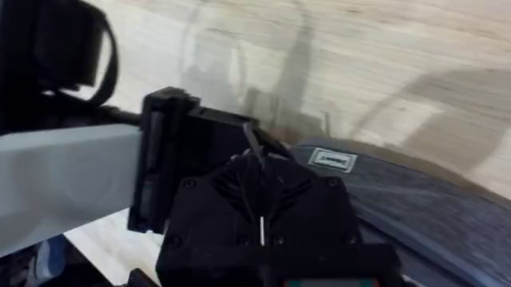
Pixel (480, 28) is 0cm above the tabletop.
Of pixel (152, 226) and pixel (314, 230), pixel (152, 226) is lower.
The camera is 29cm above the tabletop.
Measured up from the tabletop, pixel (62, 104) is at 18cm.
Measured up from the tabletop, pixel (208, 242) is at 22cm.
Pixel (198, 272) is 23cm above the tabletop.
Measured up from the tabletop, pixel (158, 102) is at 16cm.
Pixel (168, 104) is 15cm above the tabletop.
